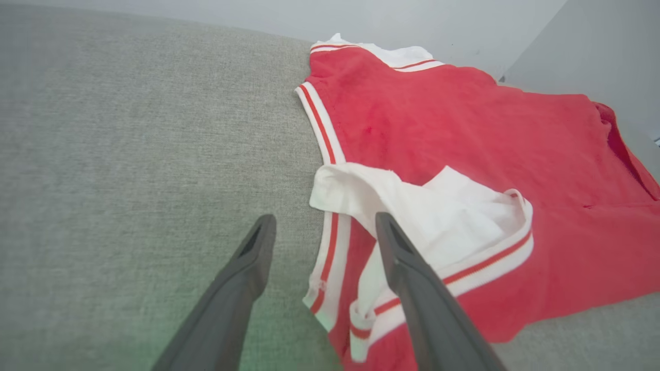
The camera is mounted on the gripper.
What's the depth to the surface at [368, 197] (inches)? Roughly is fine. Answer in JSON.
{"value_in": 5}
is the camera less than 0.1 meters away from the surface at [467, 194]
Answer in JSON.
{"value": false}
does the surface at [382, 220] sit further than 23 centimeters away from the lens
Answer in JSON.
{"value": false}
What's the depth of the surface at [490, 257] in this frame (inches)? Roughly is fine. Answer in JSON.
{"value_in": 5}
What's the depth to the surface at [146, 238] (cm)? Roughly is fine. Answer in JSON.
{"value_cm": 12}
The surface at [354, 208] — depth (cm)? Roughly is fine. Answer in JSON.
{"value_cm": 14}
